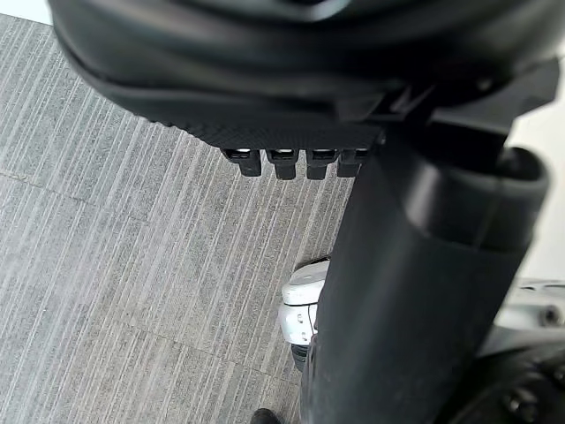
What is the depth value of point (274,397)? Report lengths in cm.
57.6
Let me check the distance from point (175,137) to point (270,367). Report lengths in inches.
23.2
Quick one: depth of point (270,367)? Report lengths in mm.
584
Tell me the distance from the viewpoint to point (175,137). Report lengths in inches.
25.6
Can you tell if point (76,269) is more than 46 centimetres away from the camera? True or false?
True.
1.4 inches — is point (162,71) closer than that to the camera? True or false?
False.
